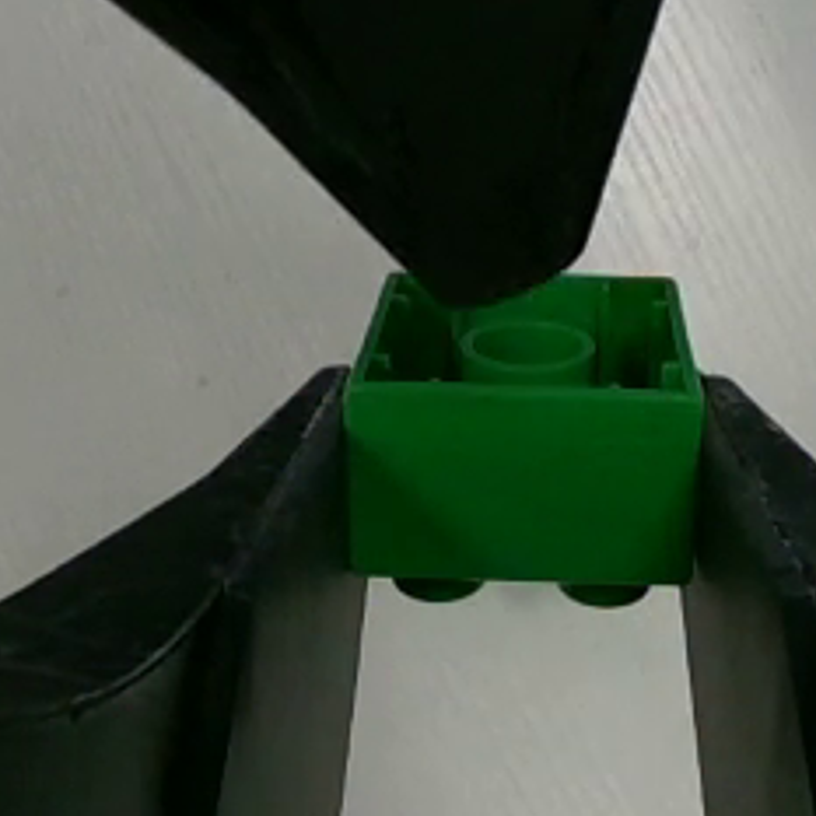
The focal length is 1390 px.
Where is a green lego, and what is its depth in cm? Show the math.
Location: (520, 432)
Opposite edges: (348, 437), (698, 437)
Apparent size = 698 − 348 = 350 px
Real size ≈ 3.1 cm
Depth = focal length × real size ÷ apparent size = 1390 × 3.1 ÷ 350 = 12.3 cm
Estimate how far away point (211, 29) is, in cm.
8.9
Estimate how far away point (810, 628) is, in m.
0.08
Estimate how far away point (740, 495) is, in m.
0.10
